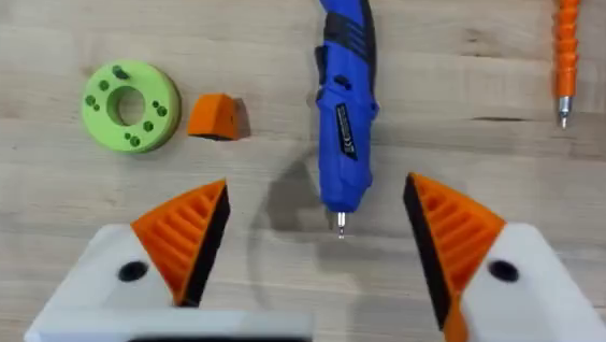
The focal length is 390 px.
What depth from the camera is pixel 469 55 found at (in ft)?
1.23

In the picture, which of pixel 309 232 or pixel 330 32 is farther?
pixel 309 232

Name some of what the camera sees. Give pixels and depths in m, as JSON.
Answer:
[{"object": "blue screwdriver", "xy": [346, 97], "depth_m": 0.341}, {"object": "bright-green disc", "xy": [130, 107], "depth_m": 0.390}]

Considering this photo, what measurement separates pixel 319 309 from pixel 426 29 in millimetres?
292

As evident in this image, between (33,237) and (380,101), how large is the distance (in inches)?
14.71

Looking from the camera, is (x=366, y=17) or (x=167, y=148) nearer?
(x=366, y=17)

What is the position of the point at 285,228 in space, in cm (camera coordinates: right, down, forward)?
(-1.7, 5.7, 38.8)

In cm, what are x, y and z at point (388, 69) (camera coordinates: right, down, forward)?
(8.3, -9.9, 38.0)

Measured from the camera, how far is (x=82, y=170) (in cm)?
39.6

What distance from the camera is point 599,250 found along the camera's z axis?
0.37 meters

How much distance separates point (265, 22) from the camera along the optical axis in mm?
384

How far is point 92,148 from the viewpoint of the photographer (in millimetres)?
394

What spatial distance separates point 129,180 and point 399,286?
0.940ft

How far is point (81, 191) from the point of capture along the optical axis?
39.6cm

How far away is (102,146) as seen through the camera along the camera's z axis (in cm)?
39.4

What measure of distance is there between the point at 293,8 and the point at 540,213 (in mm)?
311

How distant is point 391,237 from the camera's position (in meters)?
0.38

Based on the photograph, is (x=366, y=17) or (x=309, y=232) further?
(x=309, y=232)
